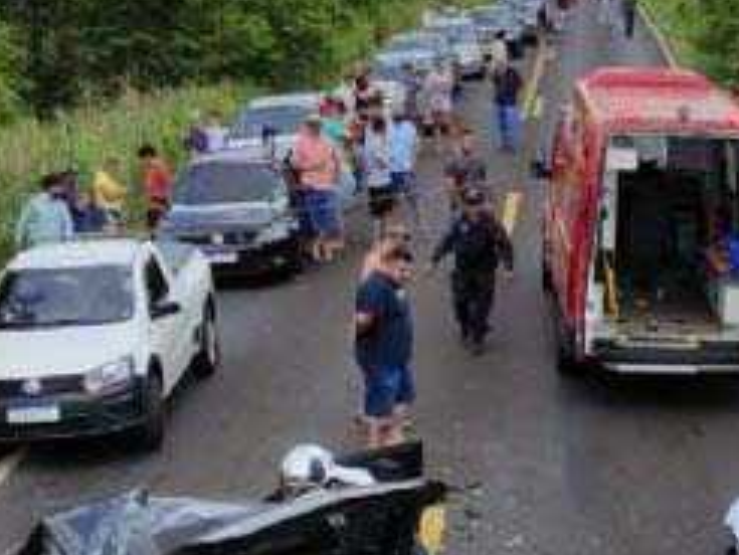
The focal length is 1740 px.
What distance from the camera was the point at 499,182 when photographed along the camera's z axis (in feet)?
95.4

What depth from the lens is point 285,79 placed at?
144ft

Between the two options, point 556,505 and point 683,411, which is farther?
point 683,411

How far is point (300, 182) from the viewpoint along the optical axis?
2205 centimetres

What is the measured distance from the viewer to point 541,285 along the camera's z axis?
20.2 metres

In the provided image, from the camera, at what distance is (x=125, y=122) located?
101ft

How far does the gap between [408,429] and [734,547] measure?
3985mm

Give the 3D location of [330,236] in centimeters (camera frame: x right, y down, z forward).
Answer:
(-48, -51, 2268)

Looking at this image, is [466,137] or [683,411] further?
[466,137]

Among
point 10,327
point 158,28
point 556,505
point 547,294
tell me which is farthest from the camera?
point 158,28

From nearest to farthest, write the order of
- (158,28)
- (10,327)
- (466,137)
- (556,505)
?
(556,505) → (10,327) → (466,137) → (158,28)

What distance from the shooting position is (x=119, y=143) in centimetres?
2877

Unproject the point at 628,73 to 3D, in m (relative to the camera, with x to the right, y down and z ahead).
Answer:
(2.66, -2.09, 17.87)

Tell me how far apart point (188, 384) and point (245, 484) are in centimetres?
338

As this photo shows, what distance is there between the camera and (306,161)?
72.1 feet

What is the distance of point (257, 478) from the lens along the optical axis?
13258 millimetres

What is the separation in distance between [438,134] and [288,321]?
14537 millimetres

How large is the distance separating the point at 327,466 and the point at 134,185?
1827 centimetres

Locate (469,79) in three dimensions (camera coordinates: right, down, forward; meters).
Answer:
(2.75, -5.37, 48.07)

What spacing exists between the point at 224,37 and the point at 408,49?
474 centimetres

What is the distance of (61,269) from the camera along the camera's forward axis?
15.1 m

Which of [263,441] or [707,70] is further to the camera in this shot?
[707,70]

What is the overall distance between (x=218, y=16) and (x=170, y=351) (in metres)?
27.8
